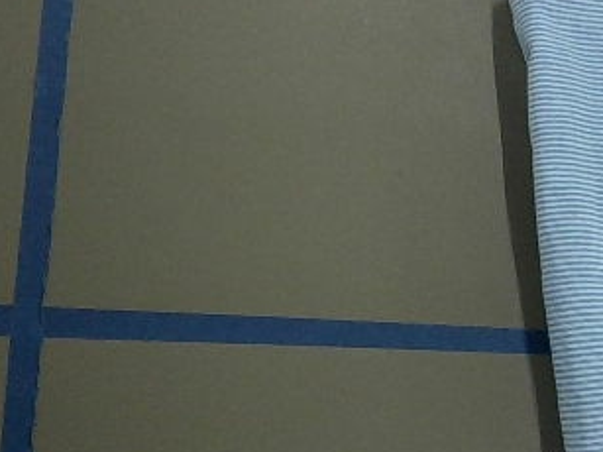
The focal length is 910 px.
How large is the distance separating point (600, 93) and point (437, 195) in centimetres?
10.0

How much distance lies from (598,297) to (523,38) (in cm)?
11.7

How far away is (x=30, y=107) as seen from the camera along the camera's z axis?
0.320 m

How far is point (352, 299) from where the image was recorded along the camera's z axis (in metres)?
0.342

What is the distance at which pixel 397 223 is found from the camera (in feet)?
1.166

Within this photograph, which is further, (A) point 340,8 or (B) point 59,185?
(A) point 340,8

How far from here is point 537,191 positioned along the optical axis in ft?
1.233

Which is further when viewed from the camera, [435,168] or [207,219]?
[435,168]

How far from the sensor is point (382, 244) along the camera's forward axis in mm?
351

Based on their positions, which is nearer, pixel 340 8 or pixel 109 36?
pixel 109 36

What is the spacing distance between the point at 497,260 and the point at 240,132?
4.56 inches

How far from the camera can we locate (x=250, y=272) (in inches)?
13.07

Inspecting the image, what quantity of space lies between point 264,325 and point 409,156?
92mm

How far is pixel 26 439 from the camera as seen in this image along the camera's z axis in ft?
0.973

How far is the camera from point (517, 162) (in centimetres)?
38.0

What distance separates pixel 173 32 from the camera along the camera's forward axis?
34.3cm

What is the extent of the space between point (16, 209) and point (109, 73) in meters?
0.059

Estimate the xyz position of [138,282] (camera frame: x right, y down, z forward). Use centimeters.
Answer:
(-5.6, 1.9, 31.9)

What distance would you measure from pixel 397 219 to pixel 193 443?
0.375 feet

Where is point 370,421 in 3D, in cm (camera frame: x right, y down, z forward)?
(2.5, 7.1, 33.4)

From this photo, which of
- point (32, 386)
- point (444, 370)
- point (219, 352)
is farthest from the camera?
point (444, 370)

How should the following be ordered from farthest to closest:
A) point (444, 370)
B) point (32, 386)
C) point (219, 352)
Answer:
point (444, 370)
point (219, 352)
point (32, 386)

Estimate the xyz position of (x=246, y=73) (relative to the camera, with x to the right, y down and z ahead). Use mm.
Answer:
(-21, -58, 348)
